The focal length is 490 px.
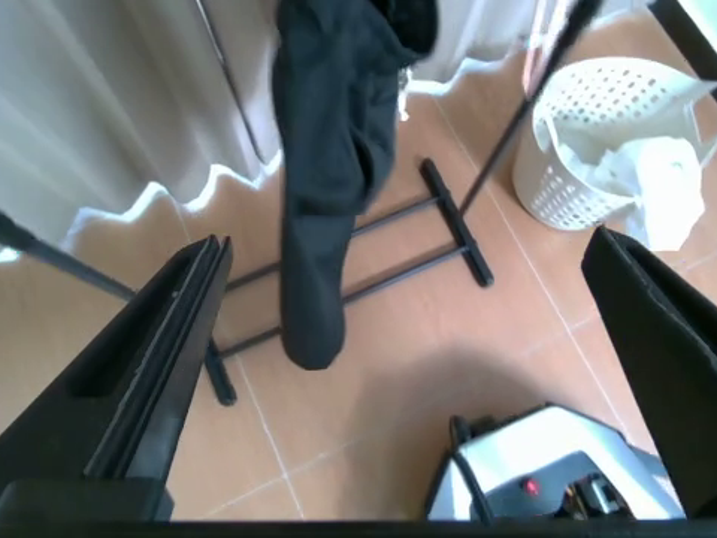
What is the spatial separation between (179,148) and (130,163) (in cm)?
13.5

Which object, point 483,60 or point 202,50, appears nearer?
point 202,50

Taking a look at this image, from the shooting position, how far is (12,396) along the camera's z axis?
4.302ft

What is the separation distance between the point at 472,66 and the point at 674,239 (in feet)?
2.785

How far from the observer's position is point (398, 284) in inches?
54.75

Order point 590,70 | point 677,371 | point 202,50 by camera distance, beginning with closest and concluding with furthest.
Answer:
1. point 677,371
2. point 202,50
3. point 590,70

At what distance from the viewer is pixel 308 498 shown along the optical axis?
3.966 ft

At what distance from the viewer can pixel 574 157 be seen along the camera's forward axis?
1.484m

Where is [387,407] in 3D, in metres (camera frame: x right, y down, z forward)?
(0.081, 0.367, 1.283)

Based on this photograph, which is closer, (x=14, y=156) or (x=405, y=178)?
(x=14, y=156)

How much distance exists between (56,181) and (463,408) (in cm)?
116.1

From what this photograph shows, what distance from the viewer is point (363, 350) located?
133.3 cm

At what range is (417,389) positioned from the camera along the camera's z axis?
1297mm

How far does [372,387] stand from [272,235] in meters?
0.517

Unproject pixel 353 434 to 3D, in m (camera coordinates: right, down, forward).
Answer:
(-0.010, 0.430, 1.262)

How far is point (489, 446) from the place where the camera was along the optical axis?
0.991 metres

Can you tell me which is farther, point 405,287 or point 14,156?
point 405,287

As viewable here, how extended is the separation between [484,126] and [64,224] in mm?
1274

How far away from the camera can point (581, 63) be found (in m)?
1.208

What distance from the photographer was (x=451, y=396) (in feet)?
4.230

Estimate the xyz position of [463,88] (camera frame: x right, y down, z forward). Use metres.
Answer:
(0.351, -0.592, 1.596)

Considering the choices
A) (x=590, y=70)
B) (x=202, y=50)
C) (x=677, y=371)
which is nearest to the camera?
(x=677, y=371)

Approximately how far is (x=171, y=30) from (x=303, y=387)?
2.890 ft
